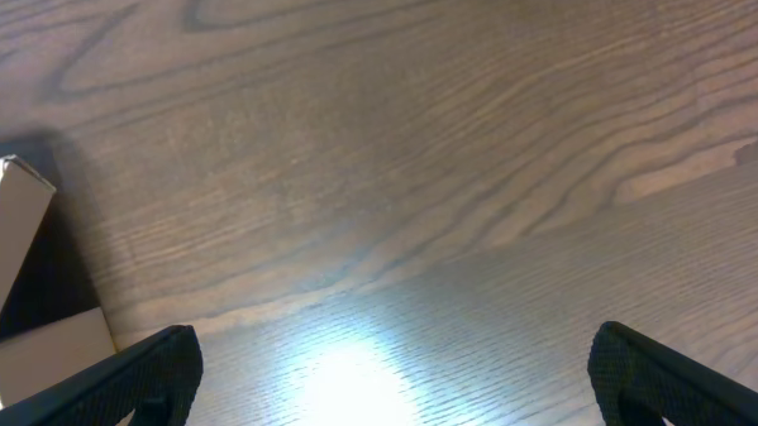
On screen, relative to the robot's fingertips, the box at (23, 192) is higher.
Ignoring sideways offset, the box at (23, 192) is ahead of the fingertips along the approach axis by 0.22 meters.
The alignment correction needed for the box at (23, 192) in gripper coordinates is 0.29 meters left and 0.05 meters down.
